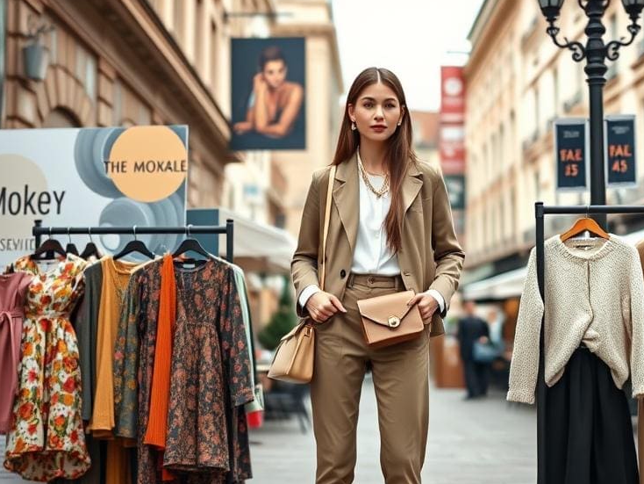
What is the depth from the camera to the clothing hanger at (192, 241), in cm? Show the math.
Edges: (173, 254), (217, 234)
True size across the view ≈ 24.5 cm
Size in pixels = sqrt((217 - 173)^2 + (254 - 234)^2) = 48 px
Focal length ≈ 980 px
Depth = focal length * true size / size in pixels = 980 * 24.5 / 48 = 500.2 cm
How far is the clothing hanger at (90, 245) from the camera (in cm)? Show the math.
Edges: (88, 227), (90, 259)
True size across the view ≈ 17.6 cm
Size in pixels = sqrt((90 - 88)^2 + (259 - 227)^2) = 32 px
Depth = focal length * true size / size in pixels = 980 * 17.6 / 32 = 539.0 cm
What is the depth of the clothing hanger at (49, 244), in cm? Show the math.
Edges: (32, 254), (66, 254)
True size across the view ≈ 18.1 cm
Size in pixels = 66 - 32 = 34 px
Depth = focal length * true size / size in pixels = 980 * 18.1 / 34 = 521.7 cm
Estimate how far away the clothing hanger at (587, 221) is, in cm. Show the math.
Edges: (560, 235), (608, 235)
True size across the view ≈ 21.8 cm
Size in pixels = 608 - 560 = 48 px
Depth = focal length * true size / size in pixels = 980 * 21.8 / 48 = 445.1 cm
